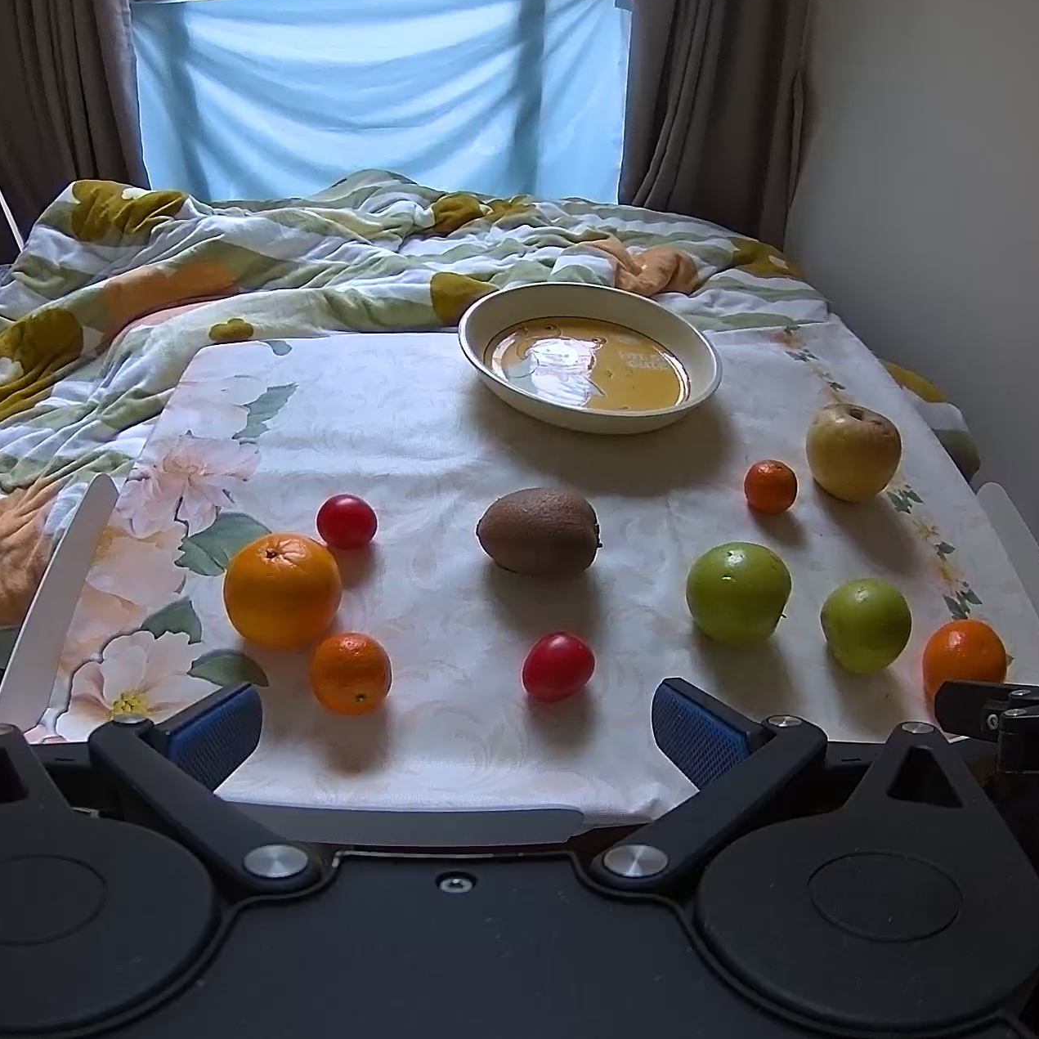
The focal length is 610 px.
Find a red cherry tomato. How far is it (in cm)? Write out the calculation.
Pixel: (558, 664)
Edge pixels: (530, 694), (583, 641)
Size in the image = sqrt((583 - 530)^2 + (694 - 641)^2) = 75 px
Physical size: about 3.3 cm
Distance from the camera = focal length * physical size / size in the image = 610 * 3.3 / 75 = 26.8 cm
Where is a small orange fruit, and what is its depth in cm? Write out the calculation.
Pixel: (281, 583)
Edge pixels: (224, 582), (340, 598)
Size in the image = sqrt((340 - 224)^2 + (598 - 582)^2) = 117 px
Physical size: about 5.5 cm
Distance from the camera = focal length * physical size / size in the image = 610 * 5.5 / 117 = 28.7 cm
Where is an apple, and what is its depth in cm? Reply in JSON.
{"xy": [853, 446], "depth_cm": 32.6}
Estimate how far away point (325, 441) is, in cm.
38.9
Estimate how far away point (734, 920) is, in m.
0.048
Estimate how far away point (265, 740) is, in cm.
25.6
